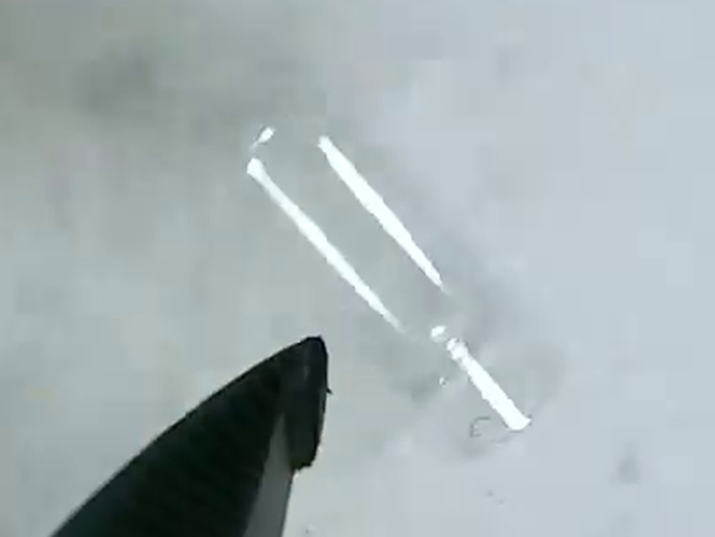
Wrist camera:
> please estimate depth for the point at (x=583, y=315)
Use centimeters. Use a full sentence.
Seen from the camera, the point at (x=583, y=315) lies at a depth of 24.5 centimetres.
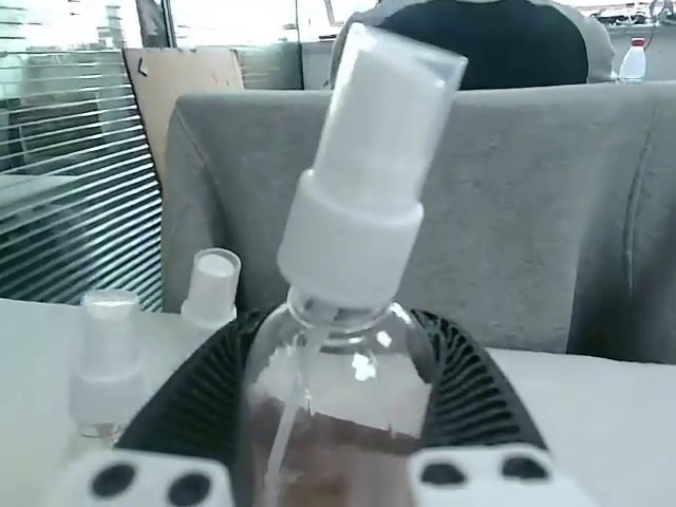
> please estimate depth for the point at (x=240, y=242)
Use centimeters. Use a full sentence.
Seen from the camera, the point at (x=240, y=242) lies at a depth of 45.9 centimetres.
